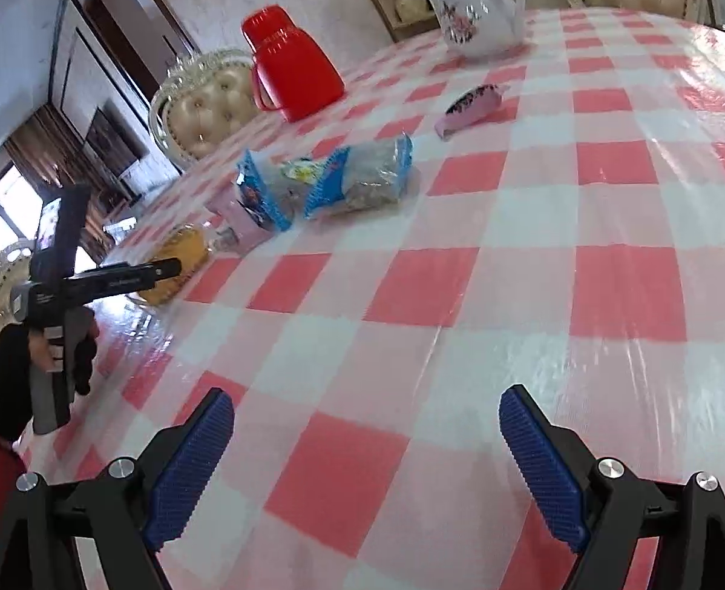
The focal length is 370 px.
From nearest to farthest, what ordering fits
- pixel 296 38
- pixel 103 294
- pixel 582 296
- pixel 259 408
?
pixel 582 296 < pixel 259 408 < pixel 103 294 < pixel 296 38

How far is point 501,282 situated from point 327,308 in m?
0.106

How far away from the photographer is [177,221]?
22.54 inches

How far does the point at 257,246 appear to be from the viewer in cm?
33.9

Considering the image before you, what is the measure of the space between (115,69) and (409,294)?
3.037 meters

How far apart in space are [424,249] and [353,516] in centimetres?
15.5

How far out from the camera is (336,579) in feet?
0.377

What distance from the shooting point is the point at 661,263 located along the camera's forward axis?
137 millimetres

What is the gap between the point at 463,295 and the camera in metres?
0.186

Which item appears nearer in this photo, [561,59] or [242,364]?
[242,364]

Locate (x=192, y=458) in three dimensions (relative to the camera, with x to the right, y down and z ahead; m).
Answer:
(-0.045, 0.043, 0.085)

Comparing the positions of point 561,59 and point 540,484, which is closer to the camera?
point 540,484

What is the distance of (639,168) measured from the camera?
18.0cm

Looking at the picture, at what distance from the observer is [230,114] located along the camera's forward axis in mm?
1224

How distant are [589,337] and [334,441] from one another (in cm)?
12.3

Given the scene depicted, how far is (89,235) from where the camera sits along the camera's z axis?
3.966m

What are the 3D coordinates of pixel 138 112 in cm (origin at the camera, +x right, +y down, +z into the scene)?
(-177.0, -142.2, 229.0)
